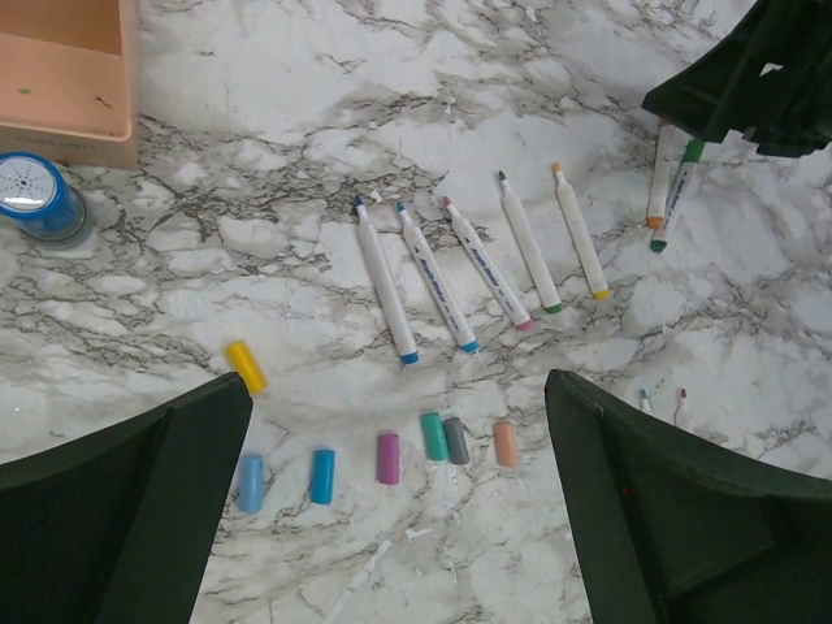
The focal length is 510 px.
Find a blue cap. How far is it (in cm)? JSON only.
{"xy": [250, 501], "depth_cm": 28.4}
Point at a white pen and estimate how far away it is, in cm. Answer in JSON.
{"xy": [460, 224], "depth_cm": 34.9}
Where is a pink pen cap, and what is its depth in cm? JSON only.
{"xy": [388, 441], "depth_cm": 32.4}
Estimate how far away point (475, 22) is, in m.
0.373
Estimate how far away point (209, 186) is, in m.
0.291
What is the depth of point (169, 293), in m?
0.280
